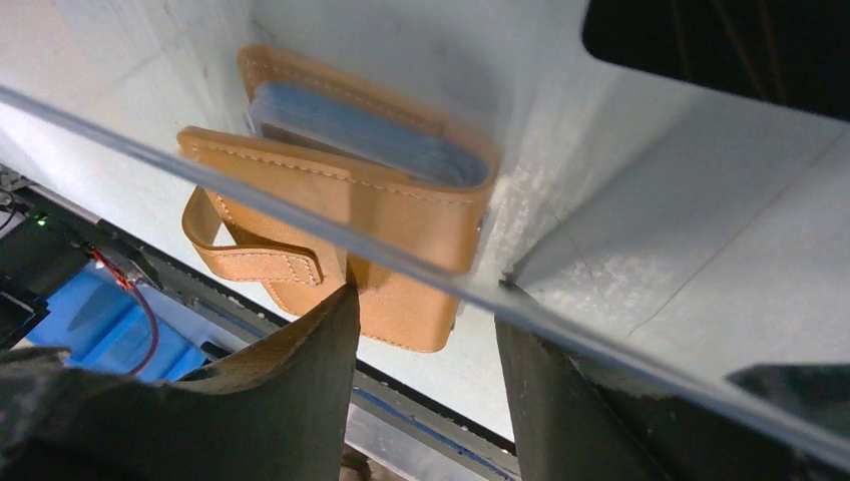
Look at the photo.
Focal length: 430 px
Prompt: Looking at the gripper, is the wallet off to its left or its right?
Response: left

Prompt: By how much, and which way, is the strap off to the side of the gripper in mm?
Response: 61 mm left

